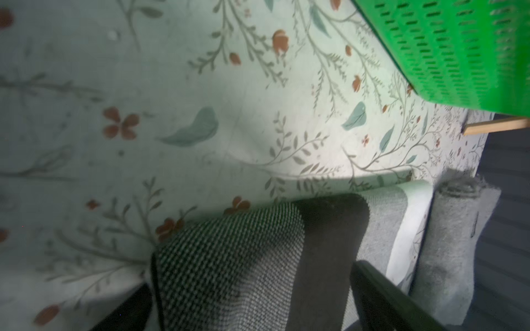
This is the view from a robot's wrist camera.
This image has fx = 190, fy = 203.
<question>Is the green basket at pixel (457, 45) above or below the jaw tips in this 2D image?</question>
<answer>above</answer>
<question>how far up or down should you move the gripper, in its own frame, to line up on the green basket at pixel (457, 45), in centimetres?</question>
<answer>up 9.8 centimetres</answer>
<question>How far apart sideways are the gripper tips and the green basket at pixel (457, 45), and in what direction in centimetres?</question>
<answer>right 11.8 centimetres</answer>
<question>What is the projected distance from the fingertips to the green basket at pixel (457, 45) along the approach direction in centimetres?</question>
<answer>about 7.0 centimetres</answer>
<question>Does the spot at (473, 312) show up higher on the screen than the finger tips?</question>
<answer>no</answer>
